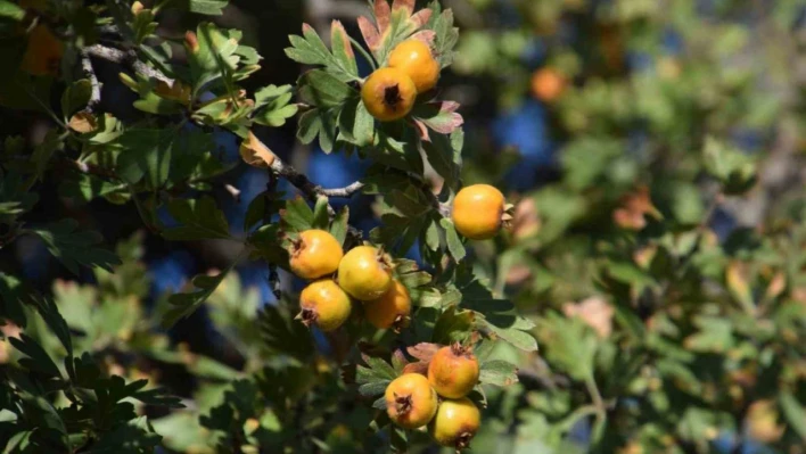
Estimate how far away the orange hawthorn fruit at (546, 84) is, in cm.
214.1
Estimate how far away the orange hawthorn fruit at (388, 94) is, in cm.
104.7
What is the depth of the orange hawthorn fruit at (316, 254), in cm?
104.3
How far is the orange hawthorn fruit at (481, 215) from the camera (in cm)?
106.0
